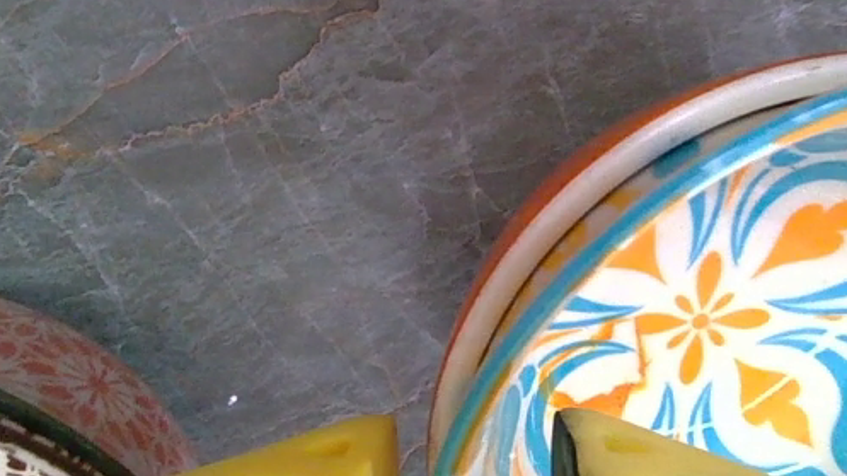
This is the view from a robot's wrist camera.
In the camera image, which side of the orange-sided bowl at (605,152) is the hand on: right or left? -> Left
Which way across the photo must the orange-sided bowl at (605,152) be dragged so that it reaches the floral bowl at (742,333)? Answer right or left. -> Right
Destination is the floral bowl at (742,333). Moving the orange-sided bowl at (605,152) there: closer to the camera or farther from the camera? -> Farther
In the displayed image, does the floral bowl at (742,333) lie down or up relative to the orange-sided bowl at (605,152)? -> Down
